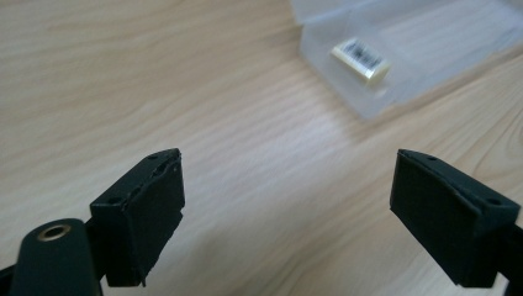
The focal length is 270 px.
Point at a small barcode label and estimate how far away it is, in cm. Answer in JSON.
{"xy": [360, 58], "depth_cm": 16.9}
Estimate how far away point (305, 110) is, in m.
0.16
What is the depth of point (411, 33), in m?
0.21
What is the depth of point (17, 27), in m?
0.18
